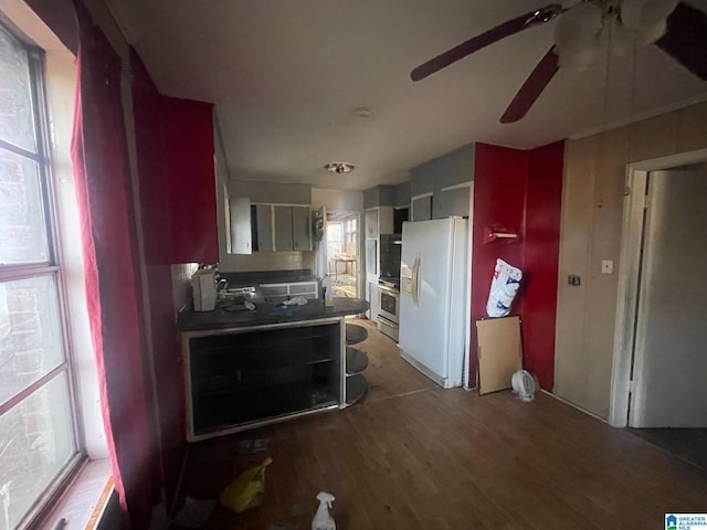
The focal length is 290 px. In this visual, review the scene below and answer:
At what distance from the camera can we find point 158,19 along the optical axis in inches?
46.2

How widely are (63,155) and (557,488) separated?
288 centimetres

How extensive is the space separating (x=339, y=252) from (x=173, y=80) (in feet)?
25.0

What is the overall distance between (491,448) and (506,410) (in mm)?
595

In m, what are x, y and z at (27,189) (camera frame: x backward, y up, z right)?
(-0.95, 0.25, -1.06)

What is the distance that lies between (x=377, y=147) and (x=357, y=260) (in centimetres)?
267

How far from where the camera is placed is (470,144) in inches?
107

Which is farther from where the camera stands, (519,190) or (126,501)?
(519,190)

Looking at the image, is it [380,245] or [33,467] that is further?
[380,245]

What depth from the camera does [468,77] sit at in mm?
1595

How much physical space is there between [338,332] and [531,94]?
1958 millimetres

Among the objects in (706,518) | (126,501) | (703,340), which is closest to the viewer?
(126,501)

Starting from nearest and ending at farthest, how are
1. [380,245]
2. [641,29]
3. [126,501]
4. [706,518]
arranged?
[641,29] < [126,501] < [706,518] < [380,245]

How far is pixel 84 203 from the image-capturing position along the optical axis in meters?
0.90

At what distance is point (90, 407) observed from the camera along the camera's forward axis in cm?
114

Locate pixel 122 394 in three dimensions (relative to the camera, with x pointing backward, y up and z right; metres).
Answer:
(-1.02, -0.45, -0.81)

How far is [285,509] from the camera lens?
157 cm

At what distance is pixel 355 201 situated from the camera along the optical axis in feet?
17.0

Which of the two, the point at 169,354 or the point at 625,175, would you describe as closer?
the point at 169,354

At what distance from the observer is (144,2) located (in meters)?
1.09

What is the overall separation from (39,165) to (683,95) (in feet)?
10.8

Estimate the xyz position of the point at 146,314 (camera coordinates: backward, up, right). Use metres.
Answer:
(-1.36, -0.23, -0.96)

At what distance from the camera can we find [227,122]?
2.22 meters
